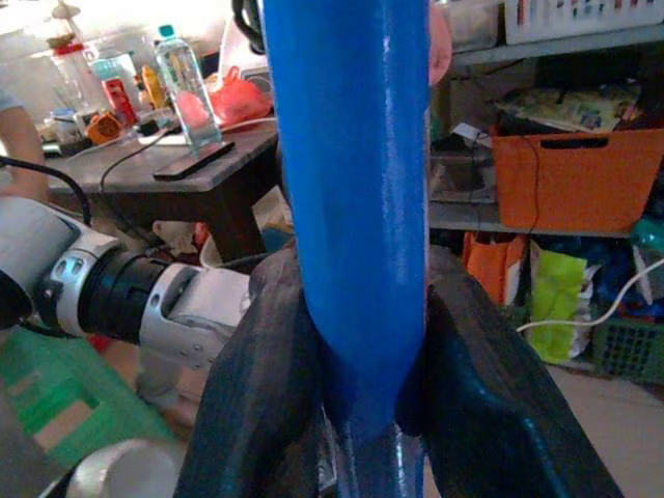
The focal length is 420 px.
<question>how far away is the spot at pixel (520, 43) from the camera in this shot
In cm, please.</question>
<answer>71.9 cm</answer>
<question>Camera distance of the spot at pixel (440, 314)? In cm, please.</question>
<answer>6.9 cm</answer>
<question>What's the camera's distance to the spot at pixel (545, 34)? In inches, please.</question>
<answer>27.6 in</answer>
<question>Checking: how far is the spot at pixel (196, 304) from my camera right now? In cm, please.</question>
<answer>25.2 cm</answer>
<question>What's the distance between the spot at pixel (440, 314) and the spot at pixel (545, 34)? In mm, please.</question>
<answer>809 mm</answer>
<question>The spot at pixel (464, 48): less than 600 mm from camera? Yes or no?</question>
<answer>no</answer>
